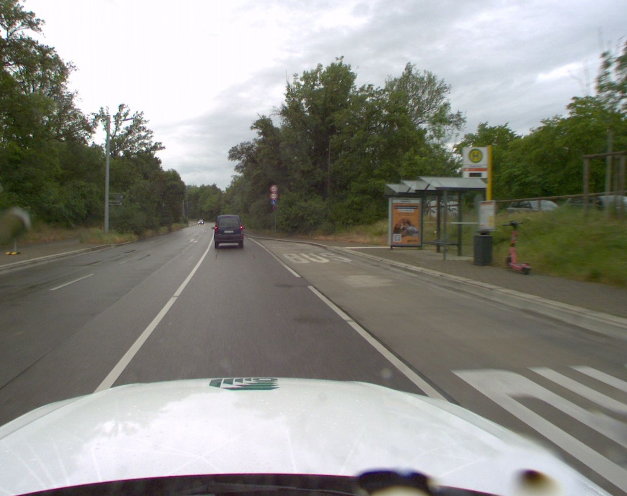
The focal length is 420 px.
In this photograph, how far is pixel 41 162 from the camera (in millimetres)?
34089

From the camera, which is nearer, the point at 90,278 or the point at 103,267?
the point at 90,278

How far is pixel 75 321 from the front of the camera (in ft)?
19.1

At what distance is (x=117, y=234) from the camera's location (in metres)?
29.0

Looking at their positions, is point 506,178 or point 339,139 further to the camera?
point 506,178

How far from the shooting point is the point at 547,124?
48.0 m

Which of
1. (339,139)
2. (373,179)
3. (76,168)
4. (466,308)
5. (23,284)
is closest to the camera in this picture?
(466,308)

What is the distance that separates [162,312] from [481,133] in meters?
59.4

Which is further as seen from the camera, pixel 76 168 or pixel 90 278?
pixel 76 168

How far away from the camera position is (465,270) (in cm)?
1140

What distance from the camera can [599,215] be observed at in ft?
39.7

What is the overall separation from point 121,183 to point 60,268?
54.2 meters

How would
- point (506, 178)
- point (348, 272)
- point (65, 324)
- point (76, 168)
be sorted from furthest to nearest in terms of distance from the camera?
point (506, 178) > point (76, 168) > point (348, 272) > point (65, 324)

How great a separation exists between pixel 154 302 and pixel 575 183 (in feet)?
145

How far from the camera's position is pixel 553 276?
413 inches

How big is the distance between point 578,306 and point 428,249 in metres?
11.7

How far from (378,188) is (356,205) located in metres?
2.68

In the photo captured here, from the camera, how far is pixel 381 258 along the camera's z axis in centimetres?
1468

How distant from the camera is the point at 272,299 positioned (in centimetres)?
808

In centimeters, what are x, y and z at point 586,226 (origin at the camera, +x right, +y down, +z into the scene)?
(674, -59, 1206)

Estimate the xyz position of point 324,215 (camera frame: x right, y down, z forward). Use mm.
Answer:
(588, -2564, 32982)

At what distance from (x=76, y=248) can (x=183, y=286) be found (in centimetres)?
1359

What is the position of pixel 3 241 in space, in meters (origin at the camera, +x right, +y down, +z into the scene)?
(-17.64, -0.27, 21.09)
